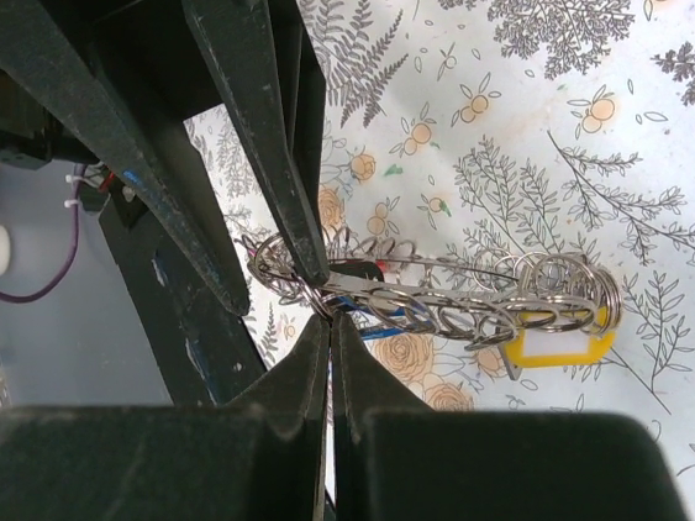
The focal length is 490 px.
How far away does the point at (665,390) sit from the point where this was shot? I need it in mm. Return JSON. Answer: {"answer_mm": 212}
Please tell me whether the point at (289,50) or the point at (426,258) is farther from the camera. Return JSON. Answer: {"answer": "point at (426,258)"}
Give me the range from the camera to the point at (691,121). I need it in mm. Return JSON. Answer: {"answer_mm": 207}
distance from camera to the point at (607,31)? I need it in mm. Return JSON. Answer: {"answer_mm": 226}
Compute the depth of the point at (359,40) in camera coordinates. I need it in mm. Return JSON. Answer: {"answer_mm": 310}
